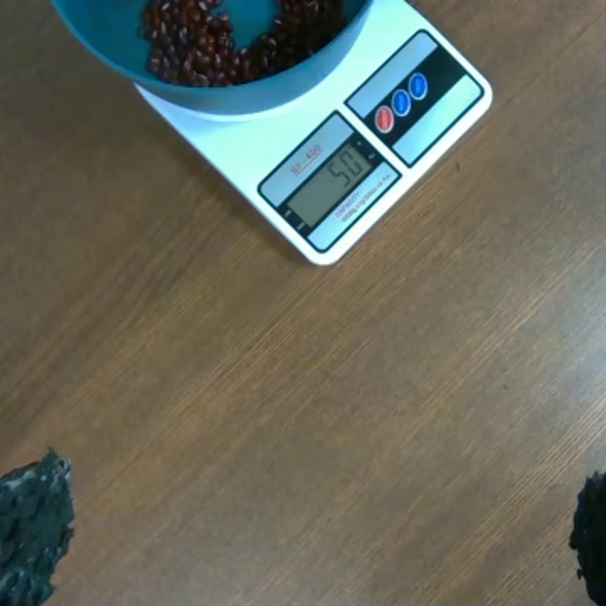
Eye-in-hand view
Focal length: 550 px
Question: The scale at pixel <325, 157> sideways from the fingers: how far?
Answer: Left by 0.4 centimeters

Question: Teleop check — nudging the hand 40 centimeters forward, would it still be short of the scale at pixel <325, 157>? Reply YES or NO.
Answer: NO

